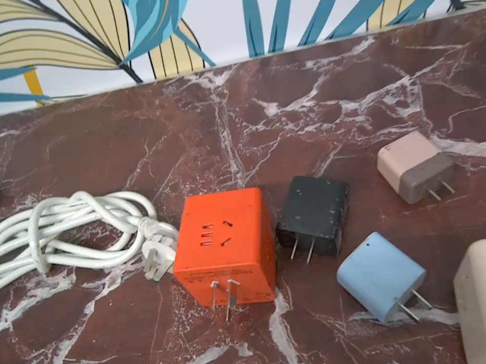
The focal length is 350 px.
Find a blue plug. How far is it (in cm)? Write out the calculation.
Pixel: (380, 275)
Opposite edges: (365, 307), (410, 259)
Size in the image = sqrt((410 - 365)**2 + (307 - 259)**2) = 66 px
Real size ~ 4.3 cm
Distance = focal length * real size / size in the image = 350 * 4.3 / 66 = 22.8 cm
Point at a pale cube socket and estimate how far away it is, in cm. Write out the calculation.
Pixel: (415, 165)
Opposite edges: (393, 141), (441, 193)
Size in the image = sqrt((441 - 393)**2 + (193 - 141)**2) = 71 px
Real size ~ 5.5 cm
Distance = focal length * real size / size in the image = 350 * 5.5 / 71 = 27.1 cm
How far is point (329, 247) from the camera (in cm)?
26.6
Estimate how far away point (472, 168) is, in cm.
29.4
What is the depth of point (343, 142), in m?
0.338
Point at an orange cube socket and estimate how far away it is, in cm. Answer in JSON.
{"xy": [225, 255], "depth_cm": 22.8}
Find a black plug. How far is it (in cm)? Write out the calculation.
Pixel: (315, 208)
Opposite edges: (306, 246), (319, 178)
Size in the image = sqrt((319 - 306)**2 + (246 - 178)**2) = 69 px
Real size ~ 5.4 cm
Distance = focal length * real size / size in the image = 350 * 5.4 / 69 = 27.4 cm
